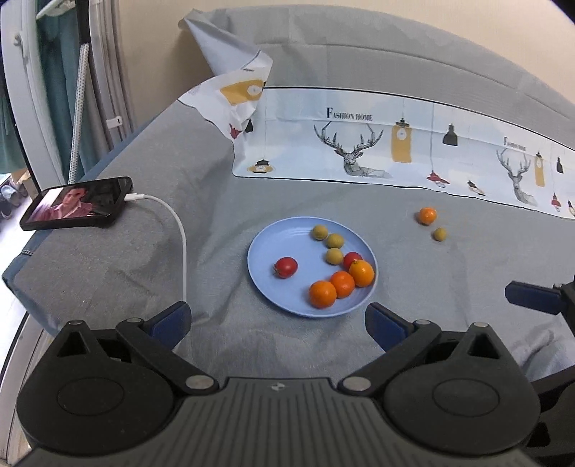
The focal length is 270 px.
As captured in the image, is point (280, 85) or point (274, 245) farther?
point (280, 85)

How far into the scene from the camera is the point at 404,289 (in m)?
0.38

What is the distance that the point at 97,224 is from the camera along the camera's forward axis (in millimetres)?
227

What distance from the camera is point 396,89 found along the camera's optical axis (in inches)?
23.07

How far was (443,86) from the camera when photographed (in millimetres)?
554

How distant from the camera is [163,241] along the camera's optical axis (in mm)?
285

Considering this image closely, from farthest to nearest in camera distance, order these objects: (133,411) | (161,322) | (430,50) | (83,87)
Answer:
(430,50)
(83,87)
(161,322)
(133,411)

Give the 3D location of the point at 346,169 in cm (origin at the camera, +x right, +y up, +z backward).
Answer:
(16.6, 17.5, -63.4)

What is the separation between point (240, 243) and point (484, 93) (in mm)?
823

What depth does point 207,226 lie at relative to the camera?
0.42 metres

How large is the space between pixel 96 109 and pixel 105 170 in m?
0.54

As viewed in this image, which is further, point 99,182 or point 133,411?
point 99,182

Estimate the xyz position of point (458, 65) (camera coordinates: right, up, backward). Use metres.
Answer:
(0.511, 0.499, -0.511)

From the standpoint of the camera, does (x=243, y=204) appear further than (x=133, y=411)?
Yes

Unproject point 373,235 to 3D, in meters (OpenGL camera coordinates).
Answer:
(0.170, 0.009, -0.470)

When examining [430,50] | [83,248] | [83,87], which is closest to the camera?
[83,248]

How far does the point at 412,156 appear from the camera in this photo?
2.182ft

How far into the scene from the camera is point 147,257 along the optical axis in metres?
0.25

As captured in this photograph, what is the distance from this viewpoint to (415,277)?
0.40 metres

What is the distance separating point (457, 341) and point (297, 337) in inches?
10.09

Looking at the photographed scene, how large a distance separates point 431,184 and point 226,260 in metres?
0.55

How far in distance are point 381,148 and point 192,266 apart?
22.93 inches

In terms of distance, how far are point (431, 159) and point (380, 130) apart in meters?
0.18
